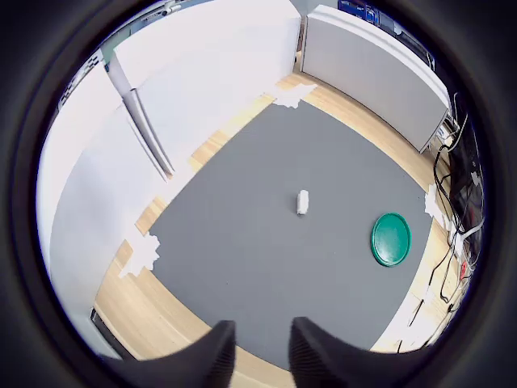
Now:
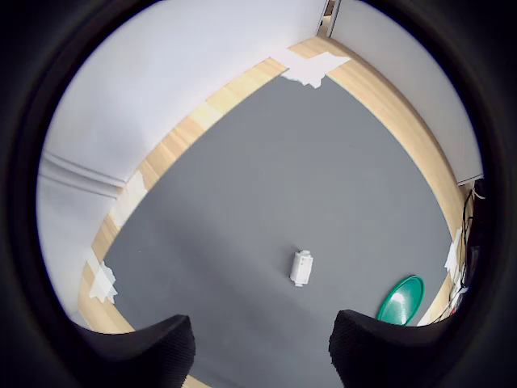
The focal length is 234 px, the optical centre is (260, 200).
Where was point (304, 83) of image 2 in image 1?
[287, 106]
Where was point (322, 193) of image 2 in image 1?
[308, 164]
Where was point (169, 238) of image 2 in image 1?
[213, 200]
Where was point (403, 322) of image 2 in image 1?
[399, 255]
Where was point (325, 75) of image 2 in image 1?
[301, 99]
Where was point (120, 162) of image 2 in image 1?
[177, 151]
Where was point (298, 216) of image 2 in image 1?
[295, 177]
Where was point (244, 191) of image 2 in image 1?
[261, 167]
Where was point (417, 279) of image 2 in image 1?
[396, 216]
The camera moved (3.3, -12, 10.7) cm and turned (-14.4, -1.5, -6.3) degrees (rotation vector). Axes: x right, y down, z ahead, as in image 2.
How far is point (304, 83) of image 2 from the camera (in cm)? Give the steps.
Match in image 1: (287, 106)
Lens distortion: too large to triangulate
Depth by eye ≈ 22.2 cm
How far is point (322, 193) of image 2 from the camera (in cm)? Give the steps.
Match in image 1: (308, 164)
Lens distortion: small
Without the rotation = (308, 164) rotated by (14.4, 1.5, 6.3) degrees = (326, 106)
Shift in y = 106 − 193 = -87 px
Pixels from centre = 106 − 200 = -94 px
Depth = (focal length × move down − pixels from centre × move ahead) / shift = (234 × (-12) − (-94) × 10.7) / (-87) = (-2808 − (-1005.8)) / (-87) = -1802.2 / (-87) = 20.7 cm
